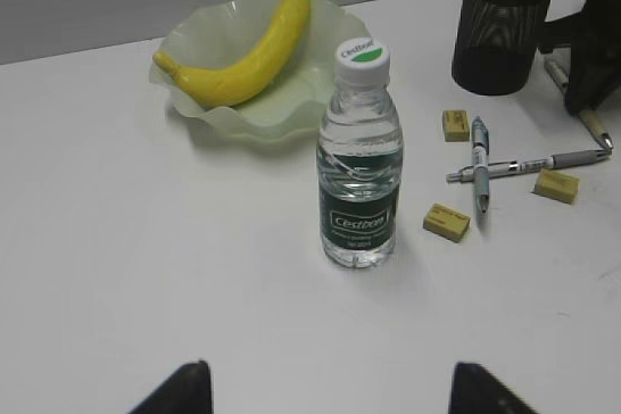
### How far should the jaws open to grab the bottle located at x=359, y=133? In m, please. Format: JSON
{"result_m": 0.054}

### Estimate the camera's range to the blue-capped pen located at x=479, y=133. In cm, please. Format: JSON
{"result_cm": 50.6}

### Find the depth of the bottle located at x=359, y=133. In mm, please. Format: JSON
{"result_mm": 342}

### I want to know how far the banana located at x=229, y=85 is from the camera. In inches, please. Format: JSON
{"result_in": 21.5}

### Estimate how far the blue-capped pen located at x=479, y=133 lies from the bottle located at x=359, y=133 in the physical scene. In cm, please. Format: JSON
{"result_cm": 20.7}

